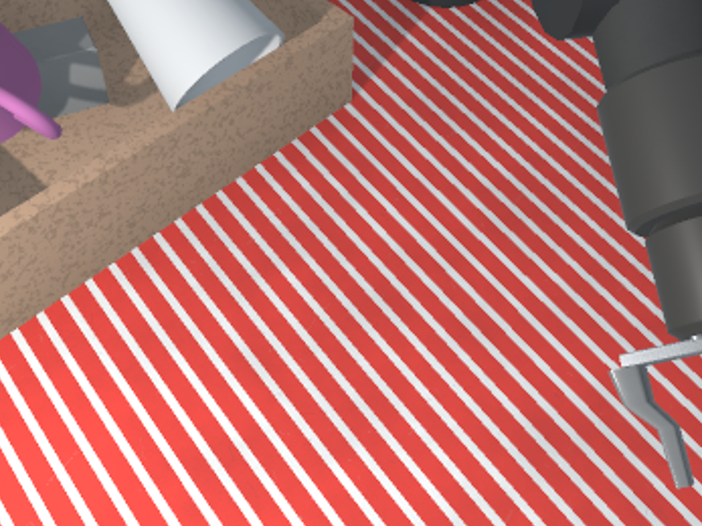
From the viewpoint of this photo, the spot at <235, 104> is twenty-three inches away.
Relative to the camera, the spot at <282, 130> sits at a depth of twenty-five inches.
Out of the spot at <369, 17> and the spot at <259, 33>, closest to the camera is the spot at <259, 33>.
From where the picture was taken, the spot at <11, 126> is about twenty-four inches away.
